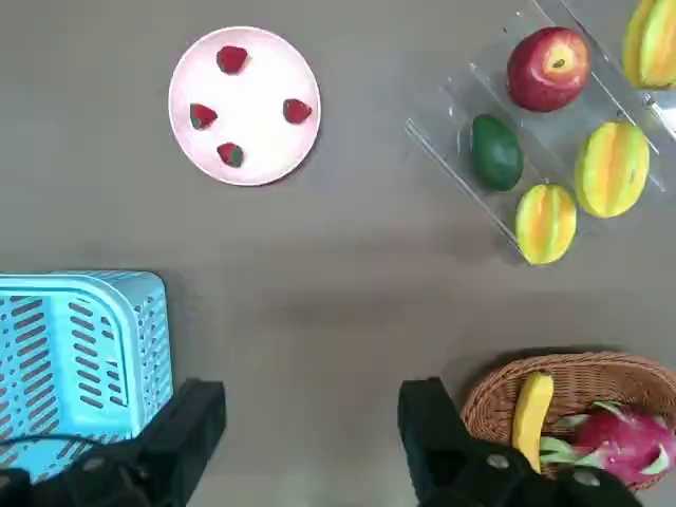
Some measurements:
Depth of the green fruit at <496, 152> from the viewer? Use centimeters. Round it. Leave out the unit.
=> 49
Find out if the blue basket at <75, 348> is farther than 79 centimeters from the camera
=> no
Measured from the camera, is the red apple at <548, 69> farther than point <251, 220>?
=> no
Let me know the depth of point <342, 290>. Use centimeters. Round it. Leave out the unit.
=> 61
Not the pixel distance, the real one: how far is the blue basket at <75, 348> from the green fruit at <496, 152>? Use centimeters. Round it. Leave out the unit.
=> 66
